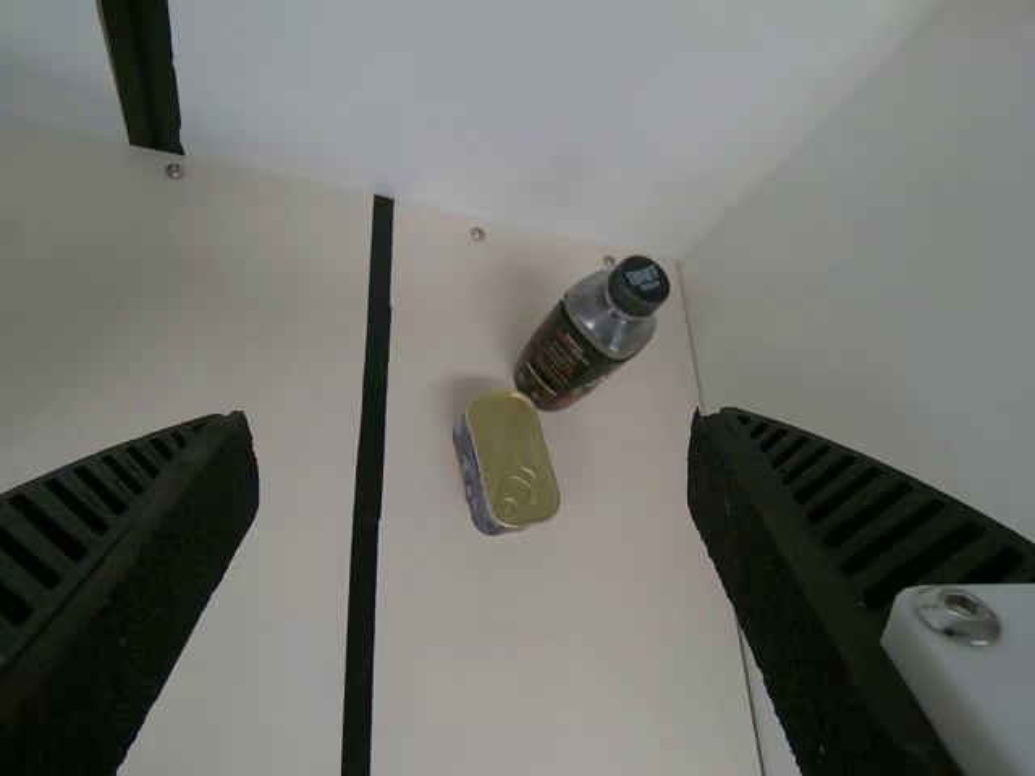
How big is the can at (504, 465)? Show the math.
Real size ≈ 10.1 cm
Opposite edges: (485, 395), (521, 529)
Size in pixels = √((521 − 485)² + (529 − 395)²) = 139 px
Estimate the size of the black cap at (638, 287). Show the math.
Real size ≈ 3.8 cm
Opposite edges: (616, 265), (658, 307)
Size in pixels = √((658 − 616)² + (307 − 265)²) = 59 px
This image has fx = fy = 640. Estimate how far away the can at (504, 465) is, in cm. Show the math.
Distance from the camera = focal length × real size ÷ size in pixels = 640 × 10.1 ÷ 139 = 46.5 cm
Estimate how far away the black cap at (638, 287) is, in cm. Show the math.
Distance from the camera = focal length × real size ÷ size in pixels = 640 × 3.8 ÷ 59 = 41.2 cm
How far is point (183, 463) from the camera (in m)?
0.095
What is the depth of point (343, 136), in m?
0.512
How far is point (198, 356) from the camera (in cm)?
45.4
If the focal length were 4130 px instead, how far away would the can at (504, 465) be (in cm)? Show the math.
Distance from the camera = focal length × real size ÷ size in pixels = 4130 × 10.1 ÷ 139 = 300.1 cm
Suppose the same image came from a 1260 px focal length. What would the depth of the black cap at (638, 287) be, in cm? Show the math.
Distance from the camera = focal length × real size ÷ size in pixels = 1260 × 3.8 ÷ 59 = 81.2 cm
